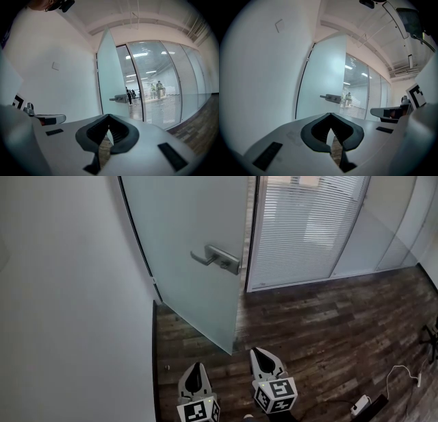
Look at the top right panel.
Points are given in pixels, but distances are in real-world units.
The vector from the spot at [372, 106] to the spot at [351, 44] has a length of 2.4 m.
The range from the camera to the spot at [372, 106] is 1.5 m.
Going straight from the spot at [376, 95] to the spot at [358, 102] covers 1.1 m.
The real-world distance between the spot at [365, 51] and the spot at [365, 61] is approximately 0.6 m.
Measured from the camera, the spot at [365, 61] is 1.6 m away.
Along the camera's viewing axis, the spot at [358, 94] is 1.4 m out.
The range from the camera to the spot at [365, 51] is 1.7 m.
